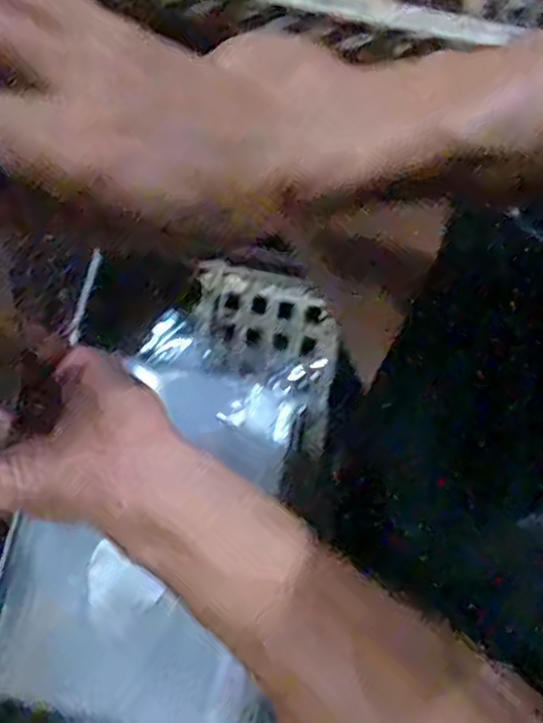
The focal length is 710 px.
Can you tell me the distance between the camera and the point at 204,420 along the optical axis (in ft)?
1.627

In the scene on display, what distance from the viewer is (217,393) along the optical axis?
50.0cm

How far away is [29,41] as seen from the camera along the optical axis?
7.23 inches

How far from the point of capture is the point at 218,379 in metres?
0.500

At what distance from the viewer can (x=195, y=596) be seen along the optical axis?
31.5 cm

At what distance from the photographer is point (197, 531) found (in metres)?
0.321

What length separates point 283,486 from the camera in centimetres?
49.5

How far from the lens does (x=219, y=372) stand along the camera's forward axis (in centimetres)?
50.1
